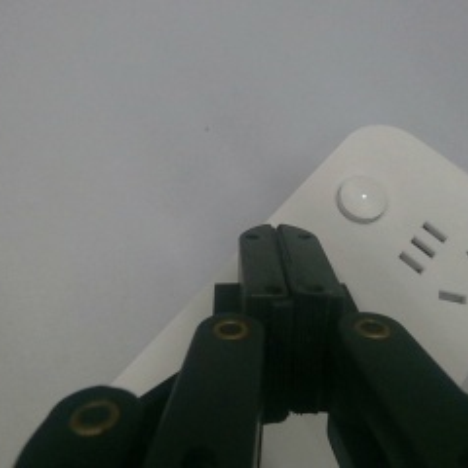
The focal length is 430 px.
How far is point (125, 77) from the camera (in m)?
0.181
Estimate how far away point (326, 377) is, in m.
0.074
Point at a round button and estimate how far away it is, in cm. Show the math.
Position in the image: (361, 197)
Edges: (338, 199), (385, 199)
Span in the image = 385 - 338 = 47 px
Real span: about 1.4 cm
Distance from the camera = focal length * real span / span in the image = 430 * 1.4 / 47 = 12.8 cm
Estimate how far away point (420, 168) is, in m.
0.133
